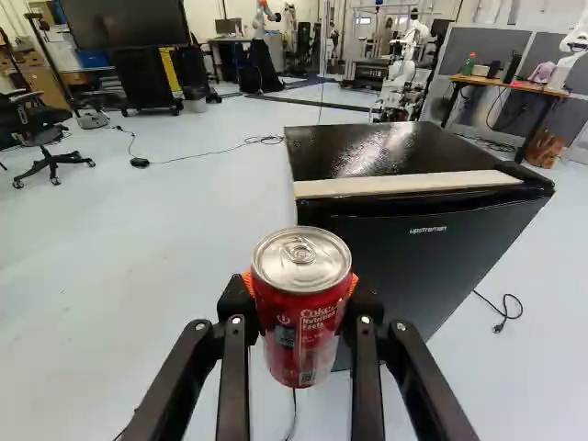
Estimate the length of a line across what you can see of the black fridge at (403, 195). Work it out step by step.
Physical size: about 57.1 cm
Endpoints: (321, 126), (489, 268)
Size in pixels = sqrt((489 - 321)^2 + (268 - 126)^2) = 220 px
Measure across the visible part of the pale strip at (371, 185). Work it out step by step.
Physical size: about 42.5 cm
Endpoints: (294, 190), (513, 177)
Size in pixels = sqrt((513 - 294)^2 + (190 - 177)^2) = 219 px
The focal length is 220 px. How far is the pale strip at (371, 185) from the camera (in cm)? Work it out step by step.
Depth = focal length * physical size / size in pixels = 220 * 42.5 / 219 = 42.7 cm
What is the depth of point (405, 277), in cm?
49.5
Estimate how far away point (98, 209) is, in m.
1.659
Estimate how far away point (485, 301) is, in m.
1.130
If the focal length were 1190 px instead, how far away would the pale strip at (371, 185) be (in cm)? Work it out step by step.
Depth = focal length * physical size / size in pixels = 1190 * 42.5 / 219 = 230.9 cm
